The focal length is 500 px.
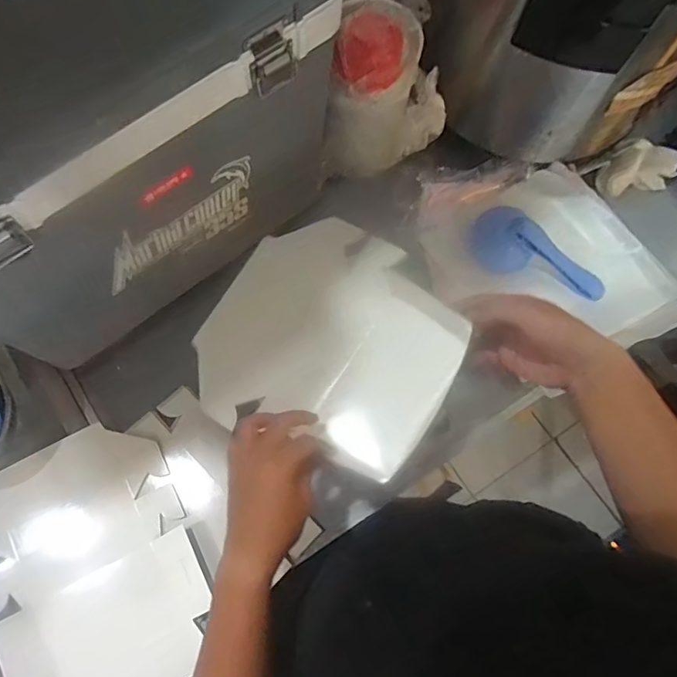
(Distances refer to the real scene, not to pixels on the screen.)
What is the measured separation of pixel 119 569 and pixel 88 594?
0.161 ft

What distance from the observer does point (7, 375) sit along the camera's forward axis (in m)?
0.680

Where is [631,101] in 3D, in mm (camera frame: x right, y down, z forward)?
(371, -300, 697)

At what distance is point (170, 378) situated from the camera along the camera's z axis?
2.327ft

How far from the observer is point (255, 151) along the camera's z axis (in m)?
0.660

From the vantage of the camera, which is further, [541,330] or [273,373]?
[273,373]

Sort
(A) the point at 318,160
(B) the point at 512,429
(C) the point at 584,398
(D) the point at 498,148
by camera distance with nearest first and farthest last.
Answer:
(C) the point at 584,398
(A) the point at 318,160
(D) the point at 498,148
(B) the point at 512,429

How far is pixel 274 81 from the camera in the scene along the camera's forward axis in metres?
0.489

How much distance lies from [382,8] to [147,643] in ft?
2.819

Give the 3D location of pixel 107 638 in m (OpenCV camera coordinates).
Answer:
(-0.298, 0.386, 0.591)

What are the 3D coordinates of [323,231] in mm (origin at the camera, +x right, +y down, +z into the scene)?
(-21, -128, 616)

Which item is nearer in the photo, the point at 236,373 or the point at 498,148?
the point at 236,373

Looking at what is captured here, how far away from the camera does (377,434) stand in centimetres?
55.0

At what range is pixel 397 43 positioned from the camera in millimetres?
603

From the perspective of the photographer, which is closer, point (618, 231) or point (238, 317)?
point (238, 317)

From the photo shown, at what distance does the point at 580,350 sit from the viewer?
0.471m

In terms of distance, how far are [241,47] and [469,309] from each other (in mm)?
316

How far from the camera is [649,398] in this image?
1.485 feet

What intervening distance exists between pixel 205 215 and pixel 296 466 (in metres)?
0.331

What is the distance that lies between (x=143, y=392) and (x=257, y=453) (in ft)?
1.061

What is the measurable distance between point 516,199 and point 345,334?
424 millimetres

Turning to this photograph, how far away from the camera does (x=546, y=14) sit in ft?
1.814

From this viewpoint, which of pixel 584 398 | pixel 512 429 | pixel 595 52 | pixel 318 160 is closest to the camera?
pixel 584 398
